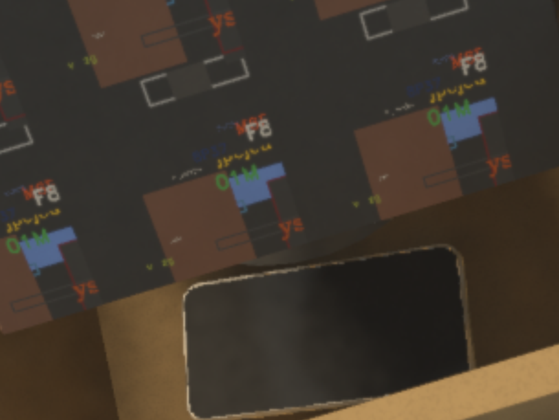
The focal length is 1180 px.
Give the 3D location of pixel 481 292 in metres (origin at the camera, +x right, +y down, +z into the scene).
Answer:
(0.101, 0.041, 0.587)

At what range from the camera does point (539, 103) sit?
1.316ft

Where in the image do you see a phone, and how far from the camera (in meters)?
(325,334), 0.585 meters

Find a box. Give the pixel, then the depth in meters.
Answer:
[213,30], 0.389 meters

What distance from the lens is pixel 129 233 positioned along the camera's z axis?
413 mm

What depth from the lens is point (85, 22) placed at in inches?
15.23

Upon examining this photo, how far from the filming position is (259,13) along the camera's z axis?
1.271 ft

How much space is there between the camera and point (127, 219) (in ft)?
1.350

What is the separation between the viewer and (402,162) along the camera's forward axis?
1.336 ft

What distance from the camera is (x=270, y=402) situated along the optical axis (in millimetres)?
587

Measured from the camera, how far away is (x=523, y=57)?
1.296 feet

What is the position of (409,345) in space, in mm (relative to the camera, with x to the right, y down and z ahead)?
(63, 66, 568)
